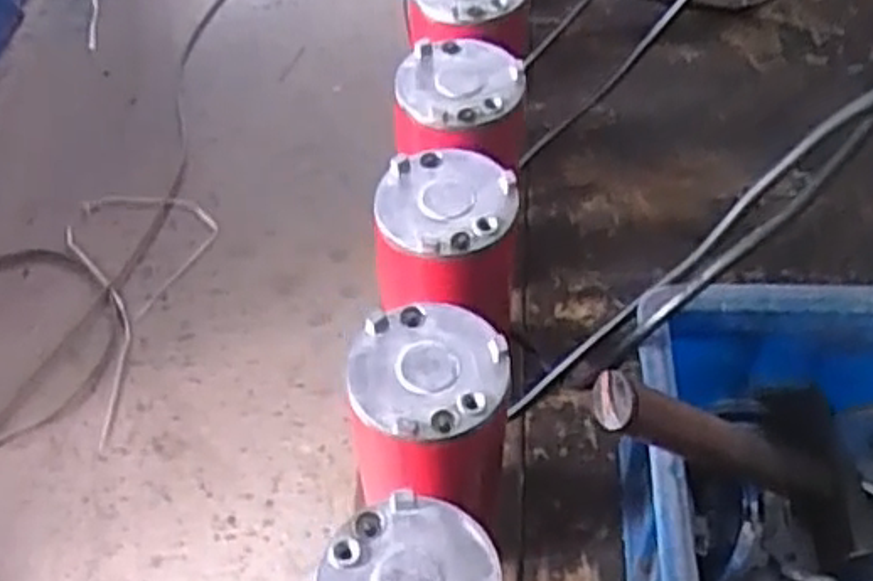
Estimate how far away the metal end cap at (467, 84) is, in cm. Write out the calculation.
Opposite edges: (393, 84), (526, 84)
Real size ≈ 7.9 cm
Size in pixels = 526 − 393 = 133 px
Focal length ≈ 970 px
Distance from the camera = focal length × real size / size in pixels = 970 × 7.9 / 133 = 57.6 cm
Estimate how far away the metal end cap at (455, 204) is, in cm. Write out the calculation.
Opposite edges: (373, 204), (519, 204)
Real size ≈ 7.8 cm
Size in pixels = 519 − 373 = 146 px
Distance from the camera = focal length × real size / size in pixels = 970 × 7.8 / 146 = 51.8 cm
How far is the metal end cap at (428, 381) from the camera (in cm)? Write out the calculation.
Opposite edges: (344, 374), (511, 373)
Real size ≈ 7.8 cm
Size in pixels = √((511 − 344)² + (374 − 373)²) = 167 px
Distance from the camera = focal length × real size / size in pixels = 970 × 7.8 / 167 = 45.3 cm
